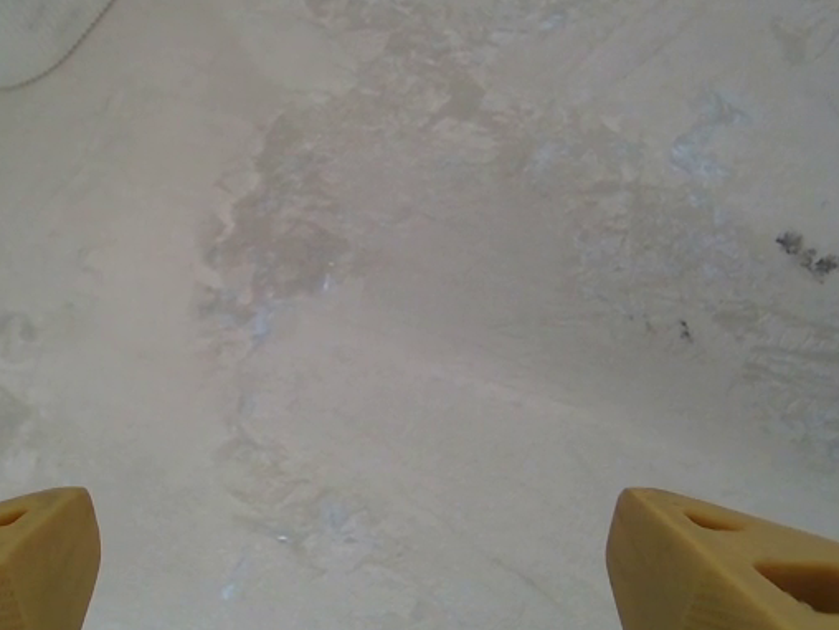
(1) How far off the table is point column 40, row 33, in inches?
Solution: About 1.1 inches
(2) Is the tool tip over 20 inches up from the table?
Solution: No
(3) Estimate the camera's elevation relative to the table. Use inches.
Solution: About 12.7 inches
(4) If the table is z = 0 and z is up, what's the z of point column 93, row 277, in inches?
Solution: About 0.0 inches
